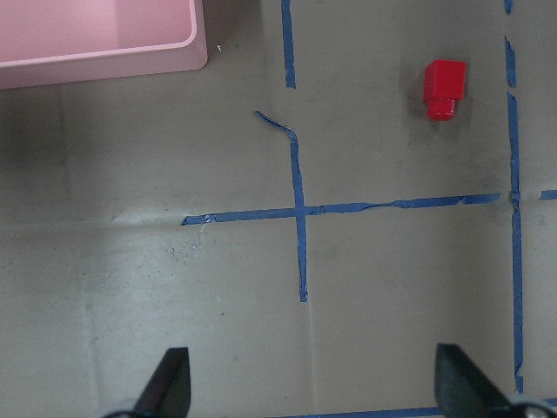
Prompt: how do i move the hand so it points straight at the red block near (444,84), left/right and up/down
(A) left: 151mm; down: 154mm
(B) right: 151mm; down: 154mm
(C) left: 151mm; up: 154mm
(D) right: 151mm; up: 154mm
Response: D

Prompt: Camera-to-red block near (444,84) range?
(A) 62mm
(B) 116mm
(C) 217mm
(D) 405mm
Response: D

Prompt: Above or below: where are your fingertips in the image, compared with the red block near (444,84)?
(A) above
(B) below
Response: B

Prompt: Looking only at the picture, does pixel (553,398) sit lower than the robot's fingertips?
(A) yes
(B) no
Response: A

